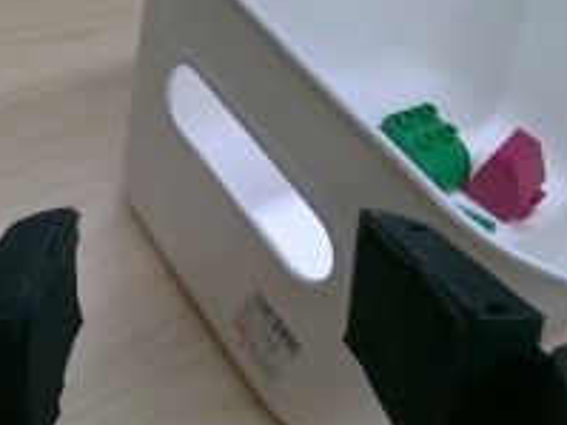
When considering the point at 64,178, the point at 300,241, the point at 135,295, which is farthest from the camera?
the point at 300,241

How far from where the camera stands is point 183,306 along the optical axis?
0.27 m

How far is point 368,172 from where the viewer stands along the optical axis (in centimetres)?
15.3

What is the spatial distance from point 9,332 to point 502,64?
0.38 meters

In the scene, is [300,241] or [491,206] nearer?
[300,241]

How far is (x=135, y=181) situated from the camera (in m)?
0.27

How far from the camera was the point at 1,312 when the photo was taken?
0.223ft

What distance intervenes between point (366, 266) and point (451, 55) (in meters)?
0.33

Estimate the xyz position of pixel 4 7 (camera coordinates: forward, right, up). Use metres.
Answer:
(0.347, -0.165, 0.123)

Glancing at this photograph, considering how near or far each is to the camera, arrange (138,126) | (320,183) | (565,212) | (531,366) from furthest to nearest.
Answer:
(565,212), (138,126), (320,183), (531,366)

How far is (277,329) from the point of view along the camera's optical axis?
21.4 cm

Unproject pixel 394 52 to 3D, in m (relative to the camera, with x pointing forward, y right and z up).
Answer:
(0.391, 0.064, 0.095)

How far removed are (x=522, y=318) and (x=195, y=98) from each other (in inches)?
9.51

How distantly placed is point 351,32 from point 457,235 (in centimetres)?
23.5

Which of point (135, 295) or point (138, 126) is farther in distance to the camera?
point (135, 295)

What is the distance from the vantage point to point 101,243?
0.28m

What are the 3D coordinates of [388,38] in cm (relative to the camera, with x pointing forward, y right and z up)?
(38.0, 5.9, 10.1)

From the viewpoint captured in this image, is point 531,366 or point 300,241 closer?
point 531,366

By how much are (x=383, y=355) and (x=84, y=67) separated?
29.4 centimetres

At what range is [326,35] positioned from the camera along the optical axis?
0.34m

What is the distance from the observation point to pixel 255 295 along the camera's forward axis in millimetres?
217

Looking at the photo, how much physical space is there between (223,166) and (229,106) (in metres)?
0.14

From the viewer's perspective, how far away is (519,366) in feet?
0.25
